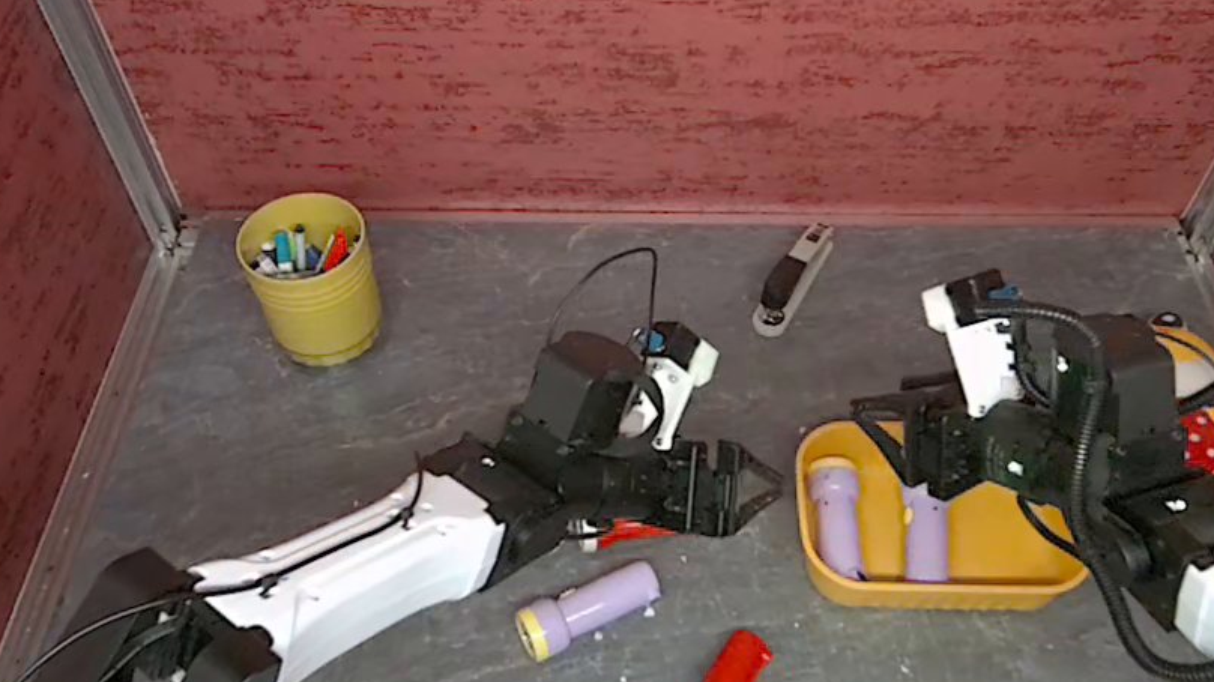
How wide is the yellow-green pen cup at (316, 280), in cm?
11.1
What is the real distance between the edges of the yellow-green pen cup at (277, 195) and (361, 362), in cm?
17.8
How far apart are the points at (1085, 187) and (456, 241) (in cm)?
71.3
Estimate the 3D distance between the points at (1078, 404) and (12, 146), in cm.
91.1
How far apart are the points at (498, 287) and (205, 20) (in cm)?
39.1
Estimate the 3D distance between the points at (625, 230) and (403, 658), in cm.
53.5
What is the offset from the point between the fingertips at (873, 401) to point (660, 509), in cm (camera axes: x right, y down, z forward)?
-16.1, 7.3, -4.8
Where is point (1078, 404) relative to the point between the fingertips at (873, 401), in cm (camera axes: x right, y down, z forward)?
7.4, -1.3, -19.7
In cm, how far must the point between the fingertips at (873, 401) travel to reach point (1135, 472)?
22.1
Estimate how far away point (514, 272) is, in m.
1.190
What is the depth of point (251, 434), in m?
1.048
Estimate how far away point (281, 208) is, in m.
1.028
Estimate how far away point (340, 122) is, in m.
1.164
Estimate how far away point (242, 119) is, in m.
1.162
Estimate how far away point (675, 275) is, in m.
1.186
